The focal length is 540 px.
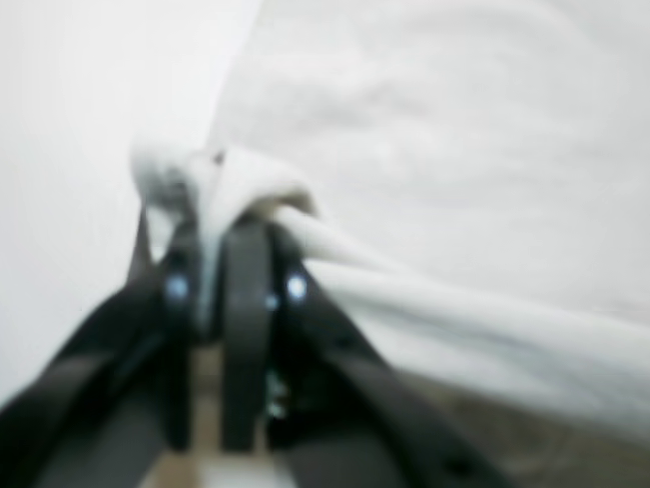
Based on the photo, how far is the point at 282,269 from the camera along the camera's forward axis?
0.10 m

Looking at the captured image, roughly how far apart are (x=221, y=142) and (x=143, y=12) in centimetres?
6.6

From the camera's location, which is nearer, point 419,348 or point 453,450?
point 453,450

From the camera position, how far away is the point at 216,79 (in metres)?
0.21

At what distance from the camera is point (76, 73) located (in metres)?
0.21

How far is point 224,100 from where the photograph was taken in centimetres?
21.2

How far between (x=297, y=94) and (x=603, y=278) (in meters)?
0.13

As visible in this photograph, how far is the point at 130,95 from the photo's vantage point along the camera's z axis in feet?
0.69

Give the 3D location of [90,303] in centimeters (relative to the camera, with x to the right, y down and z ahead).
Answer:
(-8.8, 2.2, 19.1)

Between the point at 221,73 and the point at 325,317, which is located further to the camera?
the point at 221,73

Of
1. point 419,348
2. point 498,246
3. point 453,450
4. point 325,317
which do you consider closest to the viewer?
point 453,450

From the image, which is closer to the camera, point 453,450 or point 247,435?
point 453,450

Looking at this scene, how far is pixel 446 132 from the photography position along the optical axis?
0.705 ft

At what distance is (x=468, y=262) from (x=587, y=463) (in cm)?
7.2

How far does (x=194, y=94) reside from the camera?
21.2 centimetres

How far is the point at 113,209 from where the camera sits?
0.20 m

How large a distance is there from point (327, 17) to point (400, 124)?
0.05 m

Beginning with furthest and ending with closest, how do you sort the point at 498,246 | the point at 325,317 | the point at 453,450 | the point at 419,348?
the point at 498,246
the point at 419,348
the point at 325,317
the point at 453,450

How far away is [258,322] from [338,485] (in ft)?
0.10

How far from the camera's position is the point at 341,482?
0.08 metres

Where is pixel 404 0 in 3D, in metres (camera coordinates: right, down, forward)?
(0.029, -0.093, 0.226)

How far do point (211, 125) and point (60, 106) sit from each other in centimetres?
6.2

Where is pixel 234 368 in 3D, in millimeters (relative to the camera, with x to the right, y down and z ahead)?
(-17, 23, 96)
